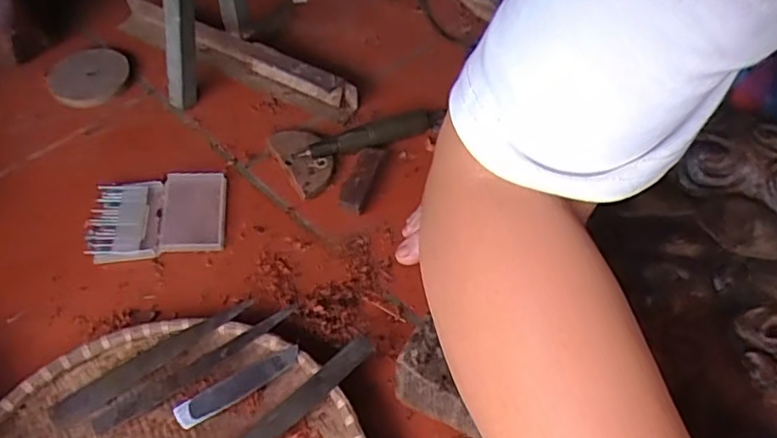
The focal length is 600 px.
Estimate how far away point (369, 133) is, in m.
0.68
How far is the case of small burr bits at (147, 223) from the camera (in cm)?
64.3
